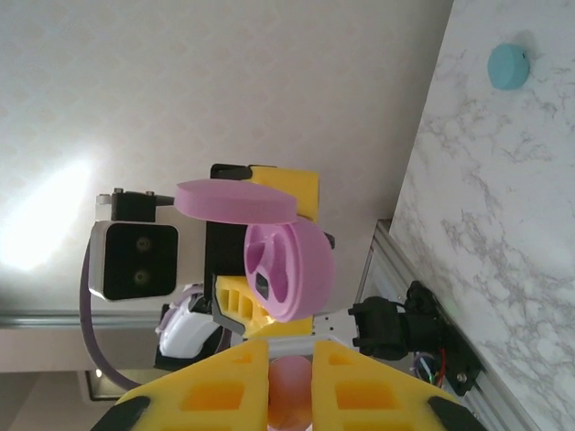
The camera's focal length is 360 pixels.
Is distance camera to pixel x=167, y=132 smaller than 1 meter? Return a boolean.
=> True
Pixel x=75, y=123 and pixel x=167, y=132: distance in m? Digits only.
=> 0.158
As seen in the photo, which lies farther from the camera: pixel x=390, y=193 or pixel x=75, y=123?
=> pixel x=390, y=193
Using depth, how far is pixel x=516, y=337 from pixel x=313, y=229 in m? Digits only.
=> 0.429
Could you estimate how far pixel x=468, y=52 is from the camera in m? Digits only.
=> 0.555
